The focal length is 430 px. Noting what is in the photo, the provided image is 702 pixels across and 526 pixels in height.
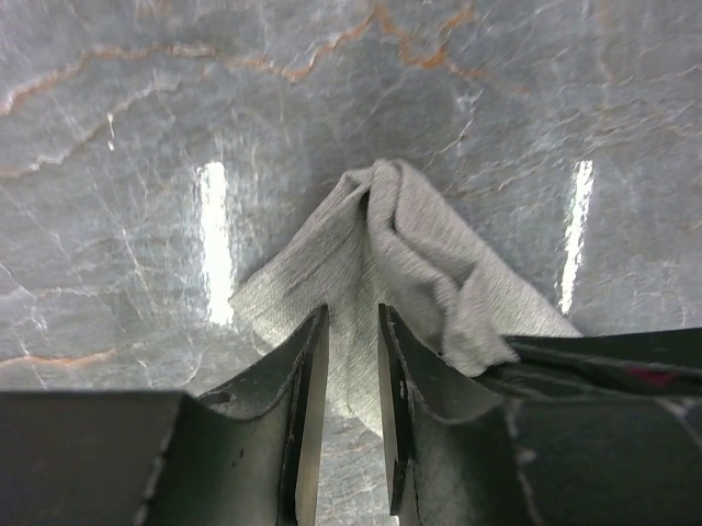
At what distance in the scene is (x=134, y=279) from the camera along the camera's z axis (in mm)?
165

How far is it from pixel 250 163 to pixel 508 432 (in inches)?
5.59

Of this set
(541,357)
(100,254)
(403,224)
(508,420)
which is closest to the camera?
(508,420)

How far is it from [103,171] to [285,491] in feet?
0.440

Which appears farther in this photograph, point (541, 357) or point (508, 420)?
point (541, 357)

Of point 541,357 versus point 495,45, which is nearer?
point 541,357

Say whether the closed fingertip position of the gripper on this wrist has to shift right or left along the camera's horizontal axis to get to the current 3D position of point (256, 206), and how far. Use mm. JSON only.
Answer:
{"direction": "left", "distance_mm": 37}

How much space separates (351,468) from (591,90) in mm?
189

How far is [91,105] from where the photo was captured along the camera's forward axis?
14.8cm

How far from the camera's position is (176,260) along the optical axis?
0.541ft

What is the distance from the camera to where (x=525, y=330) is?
0.162 meters

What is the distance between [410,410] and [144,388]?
5.49 inches

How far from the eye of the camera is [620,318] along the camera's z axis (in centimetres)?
19.1

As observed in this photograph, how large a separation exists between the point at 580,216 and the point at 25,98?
8.34 inches

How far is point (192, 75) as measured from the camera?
149 millimetres

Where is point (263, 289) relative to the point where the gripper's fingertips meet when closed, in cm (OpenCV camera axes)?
(-3.3, -0.9, 1.2)

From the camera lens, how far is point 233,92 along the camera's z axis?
0.152m

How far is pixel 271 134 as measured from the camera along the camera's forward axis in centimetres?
15.7

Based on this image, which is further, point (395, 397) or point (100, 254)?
point (100, 254)

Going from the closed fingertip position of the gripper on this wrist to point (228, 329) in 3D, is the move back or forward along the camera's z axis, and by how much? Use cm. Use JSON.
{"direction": "forward", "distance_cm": 2.5}

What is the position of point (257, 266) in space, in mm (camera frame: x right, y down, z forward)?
(-39, 1, 169)

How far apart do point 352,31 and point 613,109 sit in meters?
0.106

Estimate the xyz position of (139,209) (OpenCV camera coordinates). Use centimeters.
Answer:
(-8.1, -2.0, 15.9)

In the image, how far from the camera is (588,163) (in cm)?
17.2

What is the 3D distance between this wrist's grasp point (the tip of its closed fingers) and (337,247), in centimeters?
2.6

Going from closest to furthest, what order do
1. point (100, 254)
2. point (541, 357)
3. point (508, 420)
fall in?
point (508, 420) < point (541, 357) < point (100, 254)

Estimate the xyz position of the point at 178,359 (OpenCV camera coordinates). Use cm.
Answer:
(-7.3, 3.9, 17.5)
